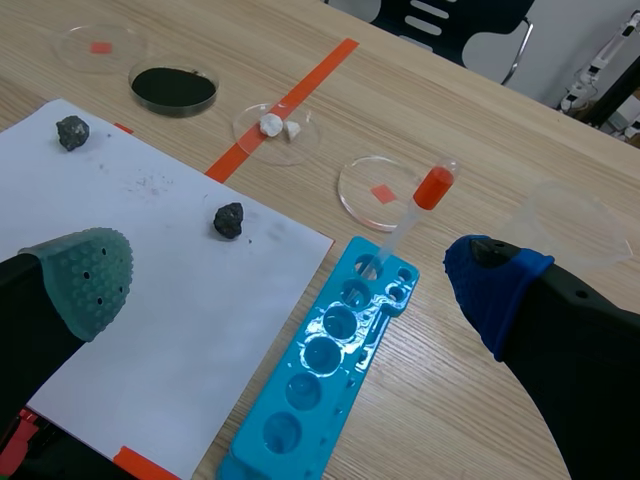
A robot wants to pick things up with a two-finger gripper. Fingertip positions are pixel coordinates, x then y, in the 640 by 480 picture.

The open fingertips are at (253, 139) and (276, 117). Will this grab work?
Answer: Yes

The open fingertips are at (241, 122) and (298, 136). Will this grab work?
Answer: No

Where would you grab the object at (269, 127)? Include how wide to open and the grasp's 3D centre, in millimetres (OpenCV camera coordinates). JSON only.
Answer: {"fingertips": [[241, 138], [288, 116]], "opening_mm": 61, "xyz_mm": [-61, -113, 396]}

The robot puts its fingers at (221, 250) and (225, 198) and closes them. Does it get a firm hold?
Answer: Yes

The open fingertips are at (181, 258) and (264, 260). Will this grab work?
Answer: No

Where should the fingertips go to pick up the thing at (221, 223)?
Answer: [[199, 222], [255, 223]]

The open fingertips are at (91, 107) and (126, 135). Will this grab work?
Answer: No

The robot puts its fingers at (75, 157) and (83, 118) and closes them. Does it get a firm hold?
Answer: Yes

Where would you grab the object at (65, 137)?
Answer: [[54, 119], [97, 155]]

